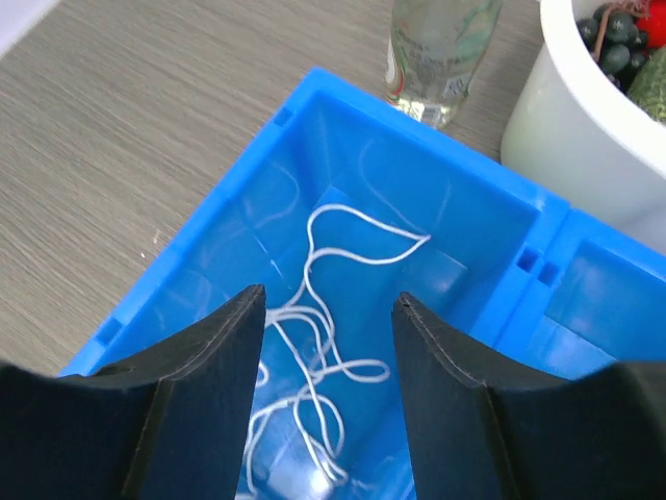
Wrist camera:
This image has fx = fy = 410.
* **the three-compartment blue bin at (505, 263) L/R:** right
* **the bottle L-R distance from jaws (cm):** right 6
